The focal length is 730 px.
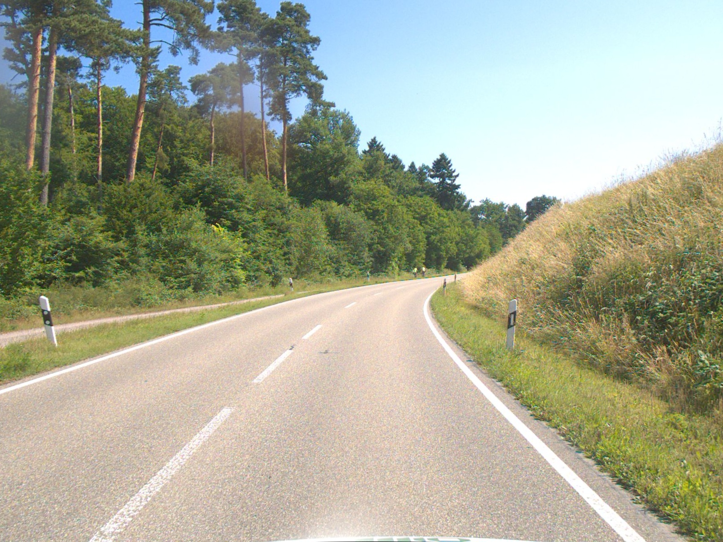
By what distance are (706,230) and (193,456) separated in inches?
410

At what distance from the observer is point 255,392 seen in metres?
9.08

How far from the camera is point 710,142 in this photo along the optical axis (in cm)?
1888

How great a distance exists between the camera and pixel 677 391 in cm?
872

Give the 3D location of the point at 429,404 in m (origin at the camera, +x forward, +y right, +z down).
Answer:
(8.18, 0.76, 1.43)

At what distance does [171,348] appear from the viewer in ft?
45.4

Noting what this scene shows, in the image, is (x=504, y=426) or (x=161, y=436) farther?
(x=504, y=426)

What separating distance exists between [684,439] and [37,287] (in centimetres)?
3106

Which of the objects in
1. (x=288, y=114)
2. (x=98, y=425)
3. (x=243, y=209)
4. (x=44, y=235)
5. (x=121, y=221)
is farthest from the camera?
(x=288, y=114)

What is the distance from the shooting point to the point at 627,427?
6437 millimetres

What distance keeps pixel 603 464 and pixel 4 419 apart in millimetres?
5812

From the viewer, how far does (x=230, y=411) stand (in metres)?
7.81

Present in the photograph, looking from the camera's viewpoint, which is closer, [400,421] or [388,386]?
[400,421]

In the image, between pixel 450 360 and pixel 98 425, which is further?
pixel 450 360

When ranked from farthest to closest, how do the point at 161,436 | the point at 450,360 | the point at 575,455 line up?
the point at 450,360 → the point at 161,436 → the point at 575,455

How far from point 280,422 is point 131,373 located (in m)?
4.14

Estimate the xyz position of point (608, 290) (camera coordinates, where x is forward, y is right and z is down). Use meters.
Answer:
(14.77, 5.03, 0.38)

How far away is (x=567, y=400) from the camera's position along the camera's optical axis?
305 inches

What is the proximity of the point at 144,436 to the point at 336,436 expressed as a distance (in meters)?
1.75

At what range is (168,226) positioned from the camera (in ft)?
154

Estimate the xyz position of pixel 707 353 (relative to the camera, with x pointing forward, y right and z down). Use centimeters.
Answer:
(771, 369, 84)

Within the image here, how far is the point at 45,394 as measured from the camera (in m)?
8.89

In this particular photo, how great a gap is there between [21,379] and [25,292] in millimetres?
22890
